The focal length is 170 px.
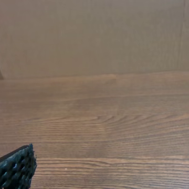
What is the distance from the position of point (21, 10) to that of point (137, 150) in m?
0.562

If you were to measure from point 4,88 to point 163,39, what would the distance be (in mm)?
570

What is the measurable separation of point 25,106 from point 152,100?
35.6 cm

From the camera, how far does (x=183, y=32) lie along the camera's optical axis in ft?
1.691

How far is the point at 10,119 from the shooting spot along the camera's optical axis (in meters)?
0.464

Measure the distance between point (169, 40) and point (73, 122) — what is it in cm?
40.3

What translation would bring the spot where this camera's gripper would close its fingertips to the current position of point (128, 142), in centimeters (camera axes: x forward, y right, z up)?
(23.0, 5.4, -5.9)

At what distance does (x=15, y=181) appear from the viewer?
0.285 feet

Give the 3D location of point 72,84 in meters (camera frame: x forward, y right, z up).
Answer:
(0.590, -0.071, 0.033)

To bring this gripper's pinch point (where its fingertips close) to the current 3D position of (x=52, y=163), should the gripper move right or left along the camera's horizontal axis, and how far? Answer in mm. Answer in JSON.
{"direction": "left", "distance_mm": 85}

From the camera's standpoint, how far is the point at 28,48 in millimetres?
639

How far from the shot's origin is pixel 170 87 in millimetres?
477

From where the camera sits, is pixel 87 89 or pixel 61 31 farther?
pixel 61 31

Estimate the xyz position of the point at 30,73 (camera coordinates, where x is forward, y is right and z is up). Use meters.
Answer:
(0.682, -0.239, 0.081)

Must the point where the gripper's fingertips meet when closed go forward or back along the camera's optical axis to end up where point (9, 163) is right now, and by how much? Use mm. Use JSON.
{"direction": "back", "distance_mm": 17}

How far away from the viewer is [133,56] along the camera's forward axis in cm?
58.1

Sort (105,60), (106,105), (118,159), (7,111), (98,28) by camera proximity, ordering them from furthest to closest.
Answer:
(105,60) → (98,28) → (7,111) → (106,105) → (118,159)

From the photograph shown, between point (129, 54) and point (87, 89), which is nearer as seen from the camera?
point (87, 89)

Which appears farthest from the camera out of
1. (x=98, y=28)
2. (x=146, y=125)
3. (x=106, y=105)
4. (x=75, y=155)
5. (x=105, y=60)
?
(x=105, y=60)

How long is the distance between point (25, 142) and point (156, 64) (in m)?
0.462

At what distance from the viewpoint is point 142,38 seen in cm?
54.8

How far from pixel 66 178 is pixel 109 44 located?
434 mm

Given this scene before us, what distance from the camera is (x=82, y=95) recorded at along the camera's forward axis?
0.518 meters

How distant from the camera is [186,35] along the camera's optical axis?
20.36 inches

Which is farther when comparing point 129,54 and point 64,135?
point 129,54

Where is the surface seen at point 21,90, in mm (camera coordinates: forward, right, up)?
(609, -242, 13)

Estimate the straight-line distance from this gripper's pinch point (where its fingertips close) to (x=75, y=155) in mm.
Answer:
245
